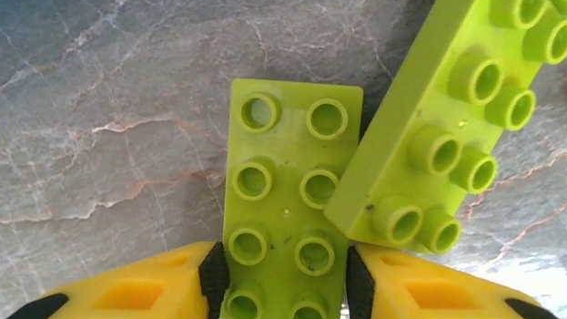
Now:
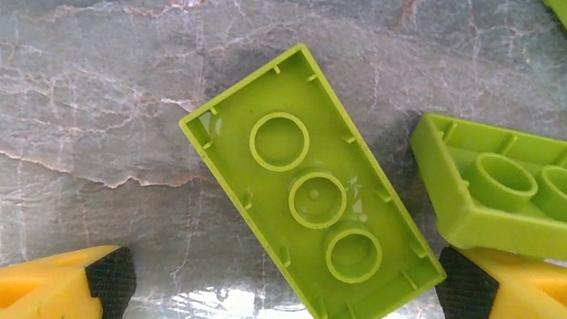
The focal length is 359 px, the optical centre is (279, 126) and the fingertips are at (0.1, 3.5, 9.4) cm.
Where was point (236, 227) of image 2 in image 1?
[196, 213]
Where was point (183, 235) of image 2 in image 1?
[157, 236]
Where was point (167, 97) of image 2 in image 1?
[95, 126]
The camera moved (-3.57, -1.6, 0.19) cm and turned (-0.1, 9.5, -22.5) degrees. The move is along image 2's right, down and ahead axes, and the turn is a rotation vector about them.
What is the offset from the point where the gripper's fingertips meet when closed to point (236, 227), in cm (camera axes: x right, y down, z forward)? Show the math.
Same point in image 1: (196, 213)
Lens distortion: small
Without the rotation = (196, 213) rotated by (0.1, -9.5, 22.5) degrees = (102, 165)
Disparity in x = 102 − 236 = -134 px
Pixels from centre = 102 − 279 = -177 px
Depth = (focal length × move right − pixels from centre × move ahead) ÷ disparity = (359 × (-3.57) − (-177) × 0.19) ÷ (-134) = (-1281.63 − (-33.63)) ÷ (-134) = -1248 ÷ (-134) = 9.3 cm
Right of the camera = (x − centre x) × depth ÷ focal length = (236 − 279) × 9.3 ÷ 359 = -1.1 cm
Down from the camera = (y − centre y) × depth ÷ focal length = (227 − 126) × 9.3 ÷ 359 = 2.6 cm
Offset = (right, down, depth) − fingertips = (-1.1, 2.6, 9.3) − (0.1, 3.5, 9.4) = (-1.2, -0.9, -0.1) cm
Would the fingertips close on that exact spot? yes
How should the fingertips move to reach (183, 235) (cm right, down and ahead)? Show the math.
Same point in image 1: (157, 236)
Lens distortion: small
Without the rotation = (157, 236) rotated by (0.1, -9.5, 22.5) degrees = (51, 173)
Disparity in x = 51 − 183 = -132 px
Pixels from centre = 51 − 279 = -228 px
Depth = (focal length × move right − pixels from centre × move ahead) ÷ disparity = (359 × (-3.57) − (-228) × 0.19) ÷ (-132) = (-1281.63 − (-43.32)) ÷ (-132) = -1238.31 ÷ (-132) = 9.4 cm
Right of the camera = (x − centre x) × depth ÷ focal length = (183 − 279) × 9.4 ÷ 359 = -2.5 cm
Down from the camera = (y − centre y) × depth ÷ focal length = (235 − 126) × 9.4 ÷ 359 = 2.9 cm
Offset = (right, down, depth) − fingertips = (-2.5, 2.9, 9.4) − (0.1, 3.5, 9.4) = (-2.6, -0.6, 0.0) cm
Would the fingertips close on that exact spot? maybe
